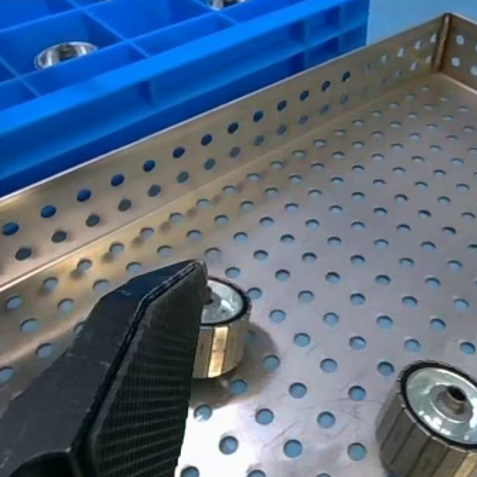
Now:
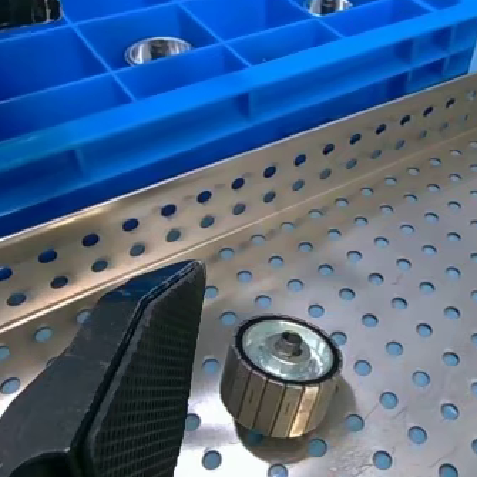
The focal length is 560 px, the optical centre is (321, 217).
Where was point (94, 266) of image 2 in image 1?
[18, 255]
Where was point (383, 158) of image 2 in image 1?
[290, 133]
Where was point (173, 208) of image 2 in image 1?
[88, 193]
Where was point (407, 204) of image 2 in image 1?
[316, 173]
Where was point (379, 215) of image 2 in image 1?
[290, 185]
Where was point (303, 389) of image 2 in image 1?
[214, 329]
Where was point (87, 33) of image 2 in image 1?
out of view
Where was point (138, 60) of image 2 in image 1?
[46, 64]
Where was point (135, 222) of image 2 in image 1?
[53, 209]
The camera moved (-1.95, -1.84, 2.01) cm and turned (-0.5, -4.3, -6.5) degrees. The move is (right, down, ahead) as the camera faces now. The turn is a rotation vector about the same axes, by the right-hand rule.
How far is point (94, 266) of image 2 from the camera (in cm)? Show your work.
Match in image 1: (18, 255)
Lens distortion: small
With the camera's turn undone = (18, 255) rotated by (0.5, 4.3, 6.5) degrees = (68, 218)
Disparity in y = 218 - 266 = -48 px
Pixels from centre = 218 - 217 = 1 px
Depth = (focal length * move down - pixels from centre * move ahead) / disparity = (560 * (-1.84) - 1 * 2.01) / (-48) = (-1030.4 - 2.01) / (-48) = -1032.41 / (-48) = 21.5 cm
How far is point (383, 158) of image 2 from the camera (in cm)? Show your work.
Match in image 1: (290, 133)
Lens distortion: small
With the camera's turn undone = (290, 133) rotated by (0.5, 4.3, 6.5) degrees = (342, 127)
Disparity in x = 342 - 383 = -41 px
Pixels from centre = 342 - 321 = 21 px
Depth = (focal length * move right - pixels from centre * move ahead) / disparity = (560 * (-1.95) - 21 * 2.01) / (-41) = (-1092 - 42.21) / (-41) = -1134.21 / (-41) = 27.7 cm
